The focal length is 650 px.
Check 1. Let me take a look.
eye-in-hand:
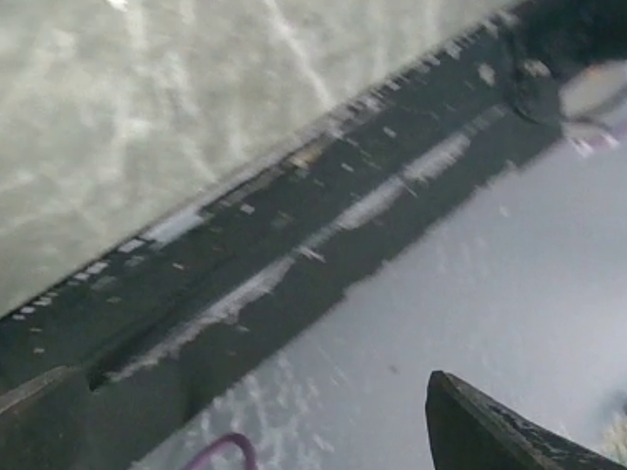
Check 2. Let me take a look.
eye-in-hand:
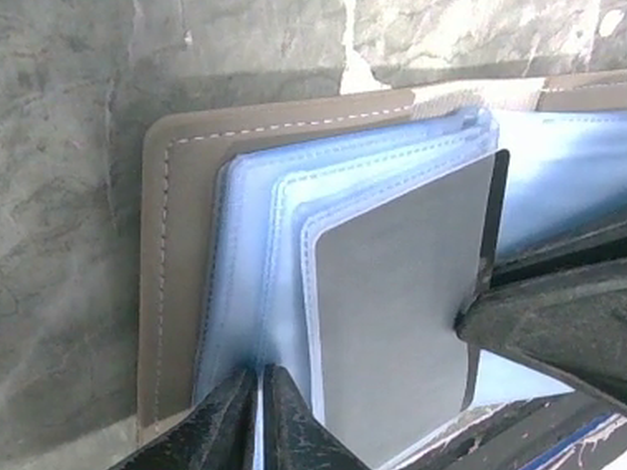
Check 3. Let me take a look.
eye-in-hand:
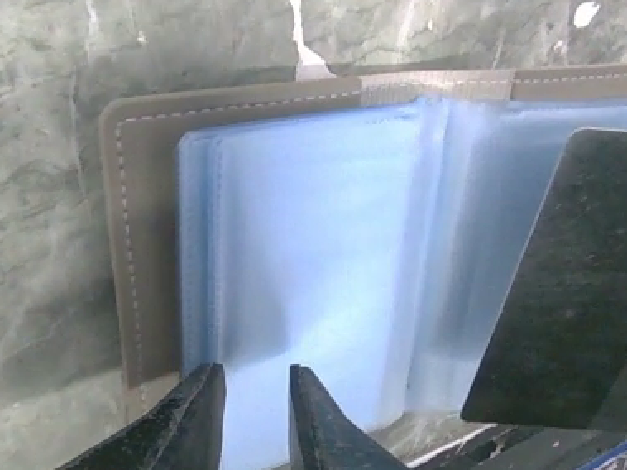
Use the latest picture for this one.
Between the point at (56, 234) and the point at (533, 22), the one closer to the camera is the point at (56, 234).
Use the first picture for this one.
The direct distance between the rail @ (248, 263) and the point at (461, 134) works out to 193 mm.
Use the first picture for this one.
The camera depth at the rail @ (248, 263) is 395 mm.
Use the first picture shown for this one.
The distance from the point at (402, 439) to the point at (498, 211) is 201 mm.
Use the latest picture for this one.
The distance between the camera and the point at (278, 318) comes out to 154 mm.
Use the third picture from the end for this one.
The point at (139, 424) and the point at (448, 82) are 309 mm apart.
